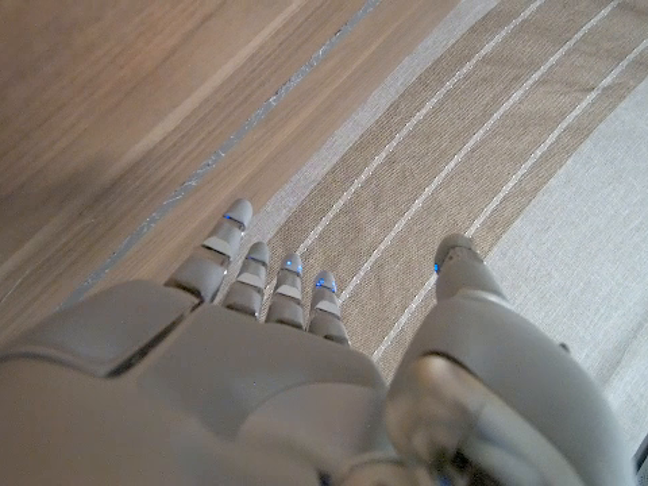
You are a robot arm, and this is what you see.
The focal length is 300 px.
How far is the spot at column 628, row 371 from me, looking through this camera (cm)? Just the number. 57.7
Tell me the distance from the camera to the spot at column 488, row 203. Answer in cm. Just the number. 58.4
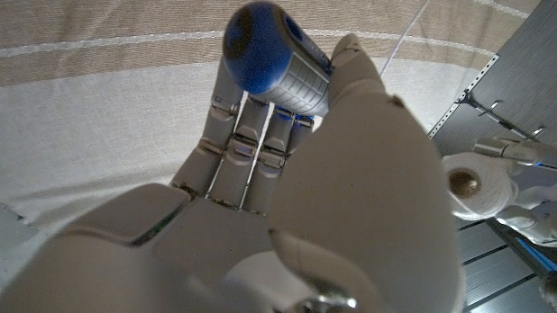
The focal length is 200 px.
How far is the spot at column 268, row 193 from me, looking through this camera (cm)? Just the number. 11.1
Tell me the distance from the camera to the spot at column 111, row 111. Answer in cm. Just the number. 48.2
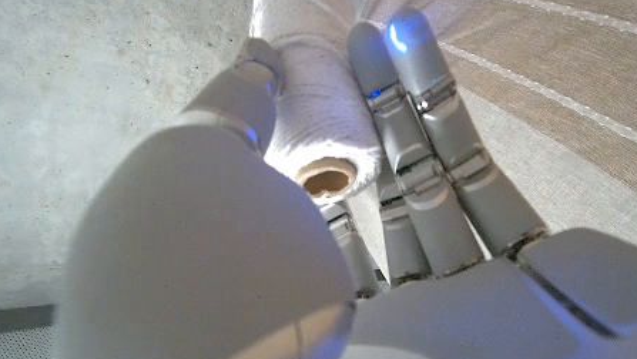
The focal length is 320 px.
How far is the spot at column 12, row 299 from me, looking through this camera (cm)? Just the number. 113.6
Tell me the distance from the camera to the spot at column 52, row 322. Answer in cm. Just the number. 116.1
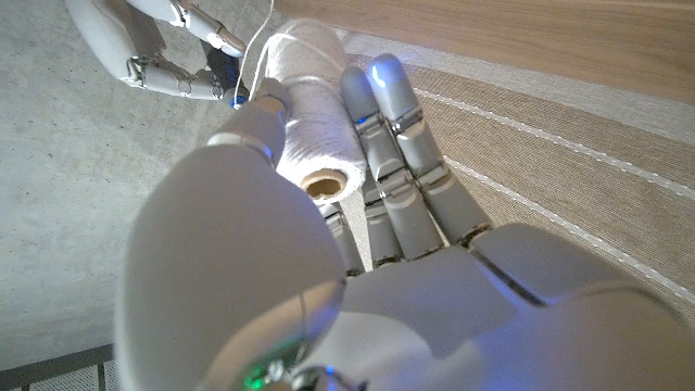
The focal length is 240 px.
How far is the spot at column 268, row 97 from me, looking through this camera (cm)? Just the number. 10.5
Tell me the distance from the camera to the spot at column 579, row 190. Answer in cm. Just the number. 39.2
